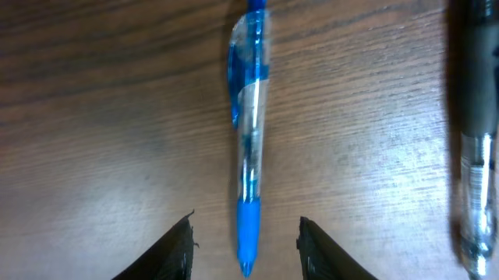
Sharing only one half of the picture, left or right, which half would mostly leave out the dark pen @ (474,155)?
left
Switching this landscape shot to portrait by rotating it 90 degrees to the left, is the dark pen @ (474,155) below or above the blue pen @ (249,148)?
above
